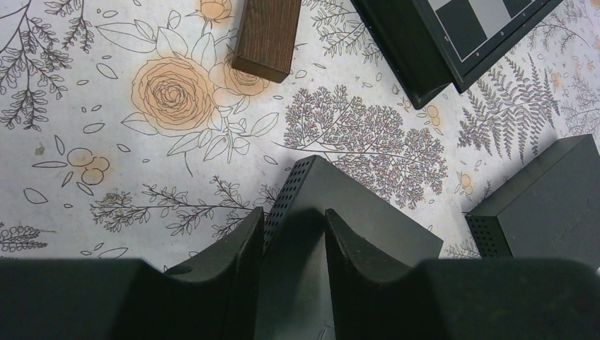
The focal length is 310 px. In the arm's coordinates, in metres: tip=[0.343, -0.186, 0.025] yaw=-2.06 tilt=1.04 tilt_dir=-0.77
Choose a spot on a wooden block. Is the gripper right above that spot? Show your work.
Wooden block: at (263, 53)
Where the gripper would land: (297, 211)
Offset right in the picture ≈ -0.016 m
Offset up in the picture ≈ 0.082 m
Picture right, in the arm's axes = (cos(yaw), sin(yaw)) = (cos(-2.06), sin(-2.06)) = (-0.470, -0.883)
Picture up, in the arm's axes = (-sin(yaw), cos(yaw)) = (0.883, -0.470)
Move = offset right × picture right + offset up × picture up = -0.016 × (-0.470, -0.883) + 0.082 × (0.883, -0.470) = (0.080, -0.024) m
New position = tip + move = (0.343, -0.186) + (0.080, -0.024) = (0.423, -0.210) m
Distance to move = √(0.080² + (-0.024)²) = 0.084 m
Lined up (within 0.02 m)? 0.084 ≥ 0.02, so no
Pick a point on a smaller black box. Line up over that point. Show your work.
Smaller black box: at (536, 219)
Where the gripper would land: (297, 211)
Offset right in the picture ≈ 0.193 m
Offset up in the picture ≈ -0.008 m
Picture right, in the arm's axes = (cos(yaw), sin(yaw)) = (cos(-2.06), sin(-2.06)) = (-0.470, -0.883)
Picture up, in the arm's axes = (-sin(yaw), cos(yaw)) = (0.883, -0.470)
Move = offset right × picture right + offset up × picture up = 0.193 × (-0.470, -0.883) + (-0.008) × (0.883, -0.470) = (-0.098, -0.167) m
New position = tip + move = (0.343, -0.186) + (-0.098, -0.167) = (0.245, -0.353) m
Distance to move = √((-0.098)² + (-0.167)²) = 0.194 m
Lined up already (within 0.02 m)? 0.194 ≥ 0.02, so no
